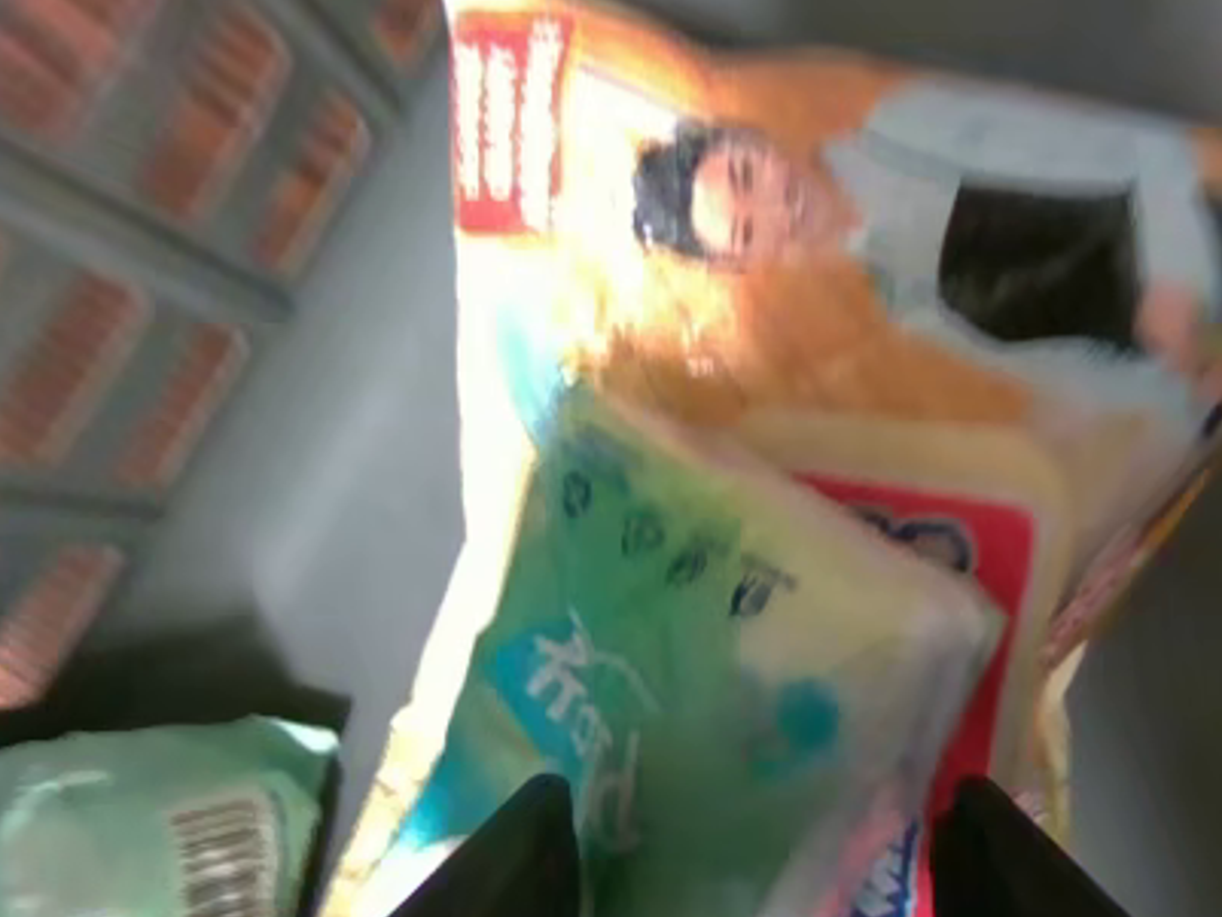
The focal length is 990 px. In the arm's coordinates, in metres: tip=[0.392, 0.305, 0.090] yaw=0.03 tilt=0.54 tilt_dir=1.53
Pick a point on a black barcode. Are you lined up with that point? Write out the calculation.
Black barcode: pixel (223, 830)
Where the gripper would land: (725, 724)
Offset right in the image ~ -0.070 m
Offset up in the image ~ -0.012 m
Image right, in the arm's axes = (cos(yaw), sin(yaw)) = (cos(0.03), sin(0.03)) = (1.000, 0.030)
Image up, in the arm's axes = (-sin(yaw), cos(yaw)) = (-0.030, 1.000)
Move = offset right * image right + offset up * image up = -0.070 * (1.000, 0.030) + (-0.012) * (-0.030, 1.000) = (-0.070, -0.014) m
Target = tip + move = (0.392, 0.305) + (-0.070, -0.014) = (0.322, 0.291) m
Distance to move = sqrt((-0.070)**2 + (-0.014)**2) = 0.071 m
Lined up (within 0.02 m)? 0.071 >= 0.02, so no
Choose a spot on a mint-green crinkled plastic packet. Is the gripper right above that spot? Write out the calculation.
Mint-green crinkled plastic packet: pixel (53, 881)
Where the gripper would land: (725, 724)
Offset right in the image ~ -0.081 m
Offset up in the image ~ -0.013 m
Image right, in the arm's axes = (cos(yaw), sin(yaw)) = (cos(0.03), sin(0.03)) = (1.000, 0.030)
Image up, in the arm's axes = (-sin(yaw), cos(yaw)) = (-0.030, 1.000)
Move = offset right * image right + offset up * image up = -0.081 * (1.000, 0.030) + (-0.013) * (-0.030, 1.000) = (-0.081, -0.015) m
Target = tip + move = (0.392, 0.305) + (-0.081, -0.015) = (0.311, 0.290) m
Distance to move = sqrt((-0.081)**2 + (-0.015)**2) = 0.082 m
Lined up (within 0.02 m)? 0.082 >= 0.02, so no
